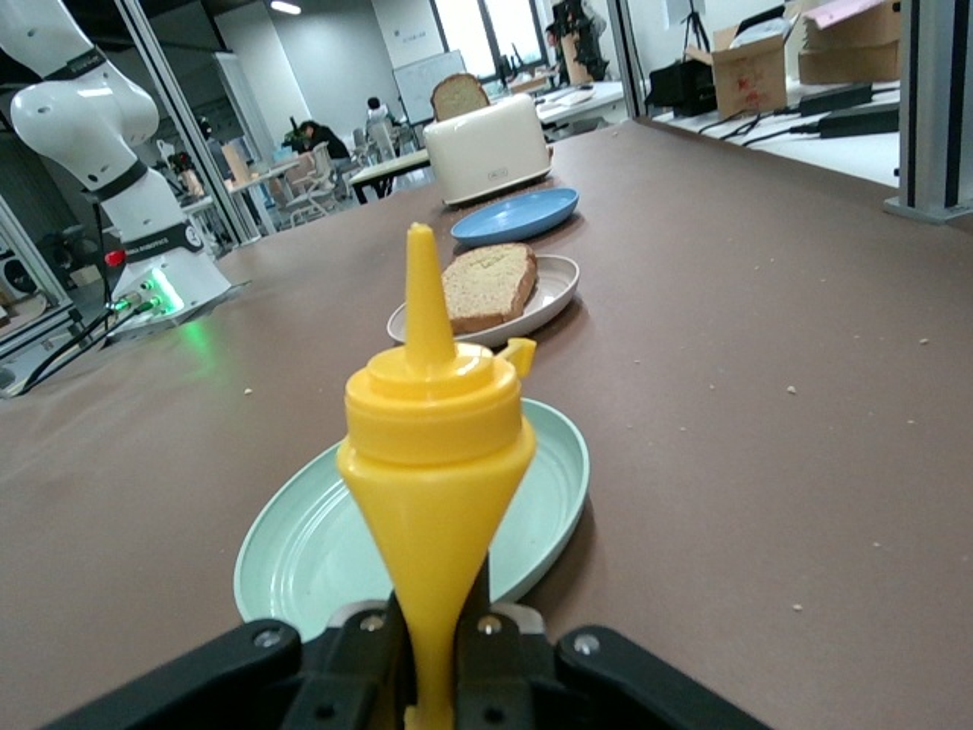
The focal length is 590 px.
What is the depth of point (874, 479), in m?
0.27
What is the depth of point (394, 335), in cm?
57.4
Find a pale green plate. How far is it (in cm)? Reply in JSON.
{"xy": [309, 561], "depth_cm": 32.7}
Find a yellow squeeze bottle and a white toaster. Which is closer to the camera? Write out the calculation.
Yellow squeeze bottle: at (437, 449), depth ~ 11.8 cm
White toaster: at (488, 151), depth ~ 112.3 cm
Compare the depths: 11.8 < 112.3
Closer: yellow squeeze bottle
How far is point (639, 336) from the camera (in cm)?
46.5
